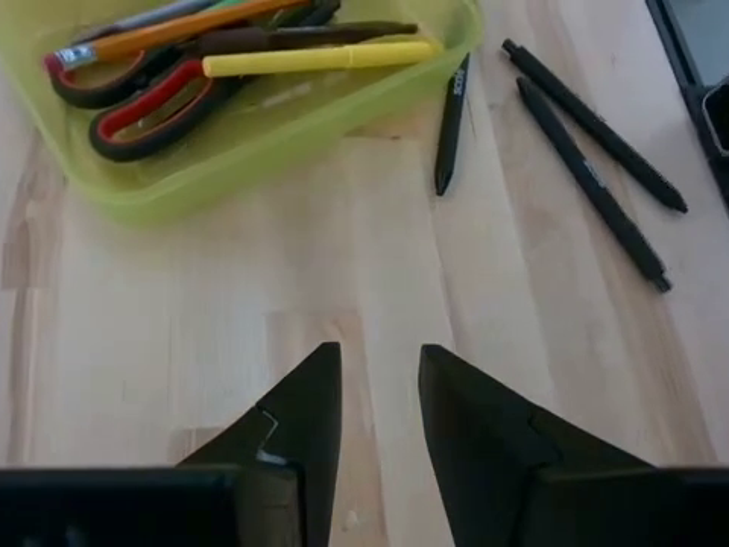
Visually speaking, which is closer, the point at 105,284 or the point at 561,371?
the point at 105,284

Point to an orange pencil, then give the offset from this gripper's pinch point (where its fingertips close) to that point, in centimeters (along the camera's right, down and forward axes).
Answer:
(175,25), offset (-9.6, -14.2, 12.5)

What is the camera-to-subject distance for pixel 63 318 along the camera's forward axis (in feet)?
0.656

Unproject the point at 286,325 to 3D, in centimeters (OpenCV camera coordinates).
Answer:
(-3.6, 2.4, 22.1)

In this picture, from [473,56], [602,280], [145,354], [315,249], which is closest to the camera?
[145,354]

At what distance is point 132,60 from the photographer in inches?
9.42

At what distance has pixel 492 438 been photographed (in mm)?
68

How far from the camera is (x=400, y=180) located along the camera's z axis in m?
0.261

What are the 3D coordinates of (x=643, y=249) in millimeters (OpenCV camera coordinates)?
(151, -13, 275)

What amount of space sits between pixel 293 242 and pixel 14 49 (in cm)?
17.1

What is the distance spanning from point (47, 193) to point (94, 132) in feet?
0.117

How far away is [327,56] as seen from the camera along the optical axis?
25.0 centimetres

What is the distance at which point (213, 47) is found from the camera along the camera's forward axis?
23.1cm

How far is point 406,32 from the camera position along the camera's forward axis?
0.275 m

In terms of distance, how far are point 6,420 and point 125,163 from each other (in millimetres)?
122

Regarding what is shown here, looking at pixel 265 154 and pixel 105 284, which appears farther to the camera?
pixel 265 154

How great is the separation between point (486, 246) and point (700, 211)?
5.66 inches

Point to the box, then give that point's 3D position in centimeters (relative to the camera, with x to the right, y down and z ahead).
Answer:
(227, 152), at (-6.8, -6.0, 24.0)

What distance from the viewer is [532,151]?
287 mm
